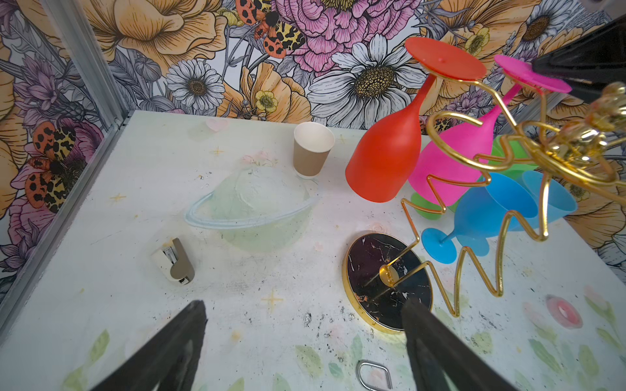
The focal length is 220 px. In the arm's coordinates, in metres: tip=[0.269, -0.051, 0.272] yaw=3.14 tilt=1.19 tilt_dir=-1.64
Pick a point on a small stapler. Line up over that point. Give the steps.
Small stapler: at (170, 258)
Spot straight below the gripper: (267, 370)
Offset right in the picture ≈ -0.156 m
Offset up in the picture ≈ 0.121 m
Picture right, in the arm's axes = (cos(yaw), sin(yaw)) = (cos(3.14), sin(3.14)) = (-1.000, 0.002)
Picture up, in the arm's axes = (-sin(yaw), cos(yaw)) = (-0.002, -1.000)
Move = offset right · picture right + offset up · picture up = -0.156 · (-1.000, 0.002) + 0.121 · (-0.002, -1.000) = (0.156, -0.121) m
Goal = tip + move = (0.269, -0.051) + (0.156, -0.121) = (0.425, -0.172) m
Distance to move = √(0.156² + (-0.121)²) = 0.197 m
Lined up before moving (within 0.02 m)? 0.197 ≥ 0.02, so no
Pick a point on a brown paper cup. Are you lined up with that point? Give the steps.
Brown paper cup: at (314, 137)
Spot straight below the gripper: (267, 370)
Offset right in the picture ≈ 0.056 m
Offset up in the picture ≈ 0.361 m
Picture right, in the arm's axes = (cos(yaw), sin(yaw)) = (cos(3.14), sin(3.14)) = (-1.000, 0.002)
Picture up, in the arm's axes = (-sin(yaw), cos(yaw)) = (-0.002, -1.000)
Move = offset right · picture right + offset up · picture up = 0.056 · (-1.000, 0.002) + 0.361 · (-0.002, -1.000) = (-0.057, -0.361) m
Goal = tip + move = (0.269, -0.051) + (-0.057, -0.361) = (0.212, -0.412) m
Distance to move = √((-0.057)² + (-0.361)²) = 0.365 m
Lined up (within 0.02 m)? 0.365 ≥ 0.02, so no
